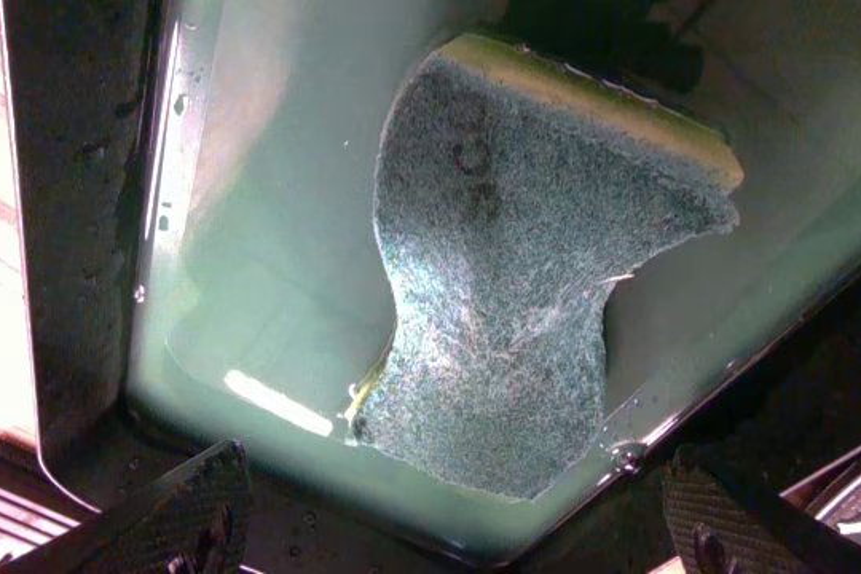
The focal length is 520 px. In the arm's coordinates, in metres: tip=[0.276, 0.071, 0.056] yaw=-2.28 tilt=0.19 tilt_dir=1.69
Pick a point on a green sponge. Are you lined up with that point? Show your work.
Green sponge: at (518, 271)
Where the gripper would land: (473, 349)
Offset right in the image ≈ 0.010 m
Offset up in the image ≈ 0.024 m
Image right, in the arm's axes = (cos(yaw), sin(yaw)) = (cos(-2.28), sin(-2.28)) = (-0.651, -0.759)
Image up, in the arm's axes = (-sin(yaw), cos(yaw)) = (0.759, -0.651)
Move = offset right · image right + offset up · image up = 0.010 · (-0.651, -0.759) + 0.024 · (0.759, -0.651) = (0.012, -0.023) m
Target = tip + move = (0.276, 0.071) + (0.012, -0.023) = (0.288, 0.048) m
Distance to move = √(0.012² + (-0.023)²) = 0.026 m
Lined up (within 0.02 m)? 0.026 ≥ 0.02, so no
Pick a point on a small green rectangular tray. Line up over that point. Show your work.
Small green rectangular tray: at (281, 192)
Where the gripper would land: (473, 349)
Offset right in the image ≈ -0.056 m
Offset up in the image ≈ 0.024 m
Image right, in the arm's axes = (cos(yaw), sin(yaw)) = (cos(-2.28), sin(-2.28)) = (-0.651, -0.759)
Image up, in the arm's axes = (-sin(yaw), cos(yaw)) = (0.759, -0.651)
Move = offset right · image right + offset up · image up = -0.056 · (-0.651, -0.759) + 0.024 · (0.759, -0.651) = (0.055, 0.027) m
Target = tip + move = (0.276, 0.071) + (0.055, 0.027) = (0.331, 0.098) m
Distance to move = √(0.055² + 0.027²) = 0.061 m
Lined up before moving (within 0.02 m)? 0.061 ≥ 0.02, so no
